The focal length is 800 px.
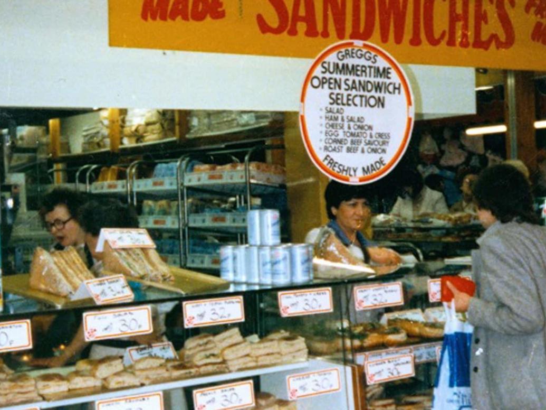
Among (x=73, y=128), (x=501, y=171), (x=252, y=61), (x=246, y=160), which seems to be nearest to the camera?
(x=501, y=171)

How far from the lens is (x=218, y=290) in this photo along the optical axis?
2.81 meters

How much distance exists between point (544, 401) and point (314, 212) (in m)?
2.54

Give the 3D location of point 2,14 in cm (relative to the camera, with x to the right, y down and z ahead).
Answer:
(-117, -83, 352)

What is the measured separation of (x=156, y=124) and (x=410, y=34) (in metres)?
2.64

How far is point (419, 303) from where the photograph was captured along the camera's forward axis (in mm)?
3409

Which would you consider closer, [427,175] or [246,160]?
[246,160]

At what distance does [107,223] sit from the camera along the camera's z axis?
403cm

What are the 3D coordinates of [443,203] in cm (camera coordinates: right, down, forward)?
(147, -1, 690)

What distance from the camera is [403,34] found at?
160 inches

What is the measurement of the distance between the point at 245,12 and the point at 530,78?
9.98ft

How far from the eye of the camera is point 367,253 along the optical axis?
4.35 metres

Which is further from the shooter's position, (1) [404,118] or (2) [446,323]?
(1) [404,118]

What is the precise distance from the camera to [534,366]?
2993 mm

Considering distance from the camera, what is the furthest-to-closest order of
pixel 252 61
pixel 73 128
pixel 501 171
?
pixel 73 128, pixel 252 61, pixel 501 171

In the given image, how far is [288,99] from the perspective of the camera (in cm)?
416

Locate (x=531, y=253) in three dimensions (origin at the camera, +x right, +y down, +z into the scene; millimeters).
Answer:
(966, 180, 2982)

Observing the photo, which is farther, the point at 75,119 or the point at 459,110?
the point at 75,119

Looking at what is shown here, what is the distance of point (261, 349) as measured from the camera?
2.98 metres

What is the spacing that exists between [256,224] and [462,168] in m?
4.40

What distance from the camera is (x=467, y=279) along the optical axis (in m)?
3.21

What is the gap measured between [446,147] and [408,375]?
13.4 feet

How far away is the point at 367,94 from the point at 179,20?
1.03 metres
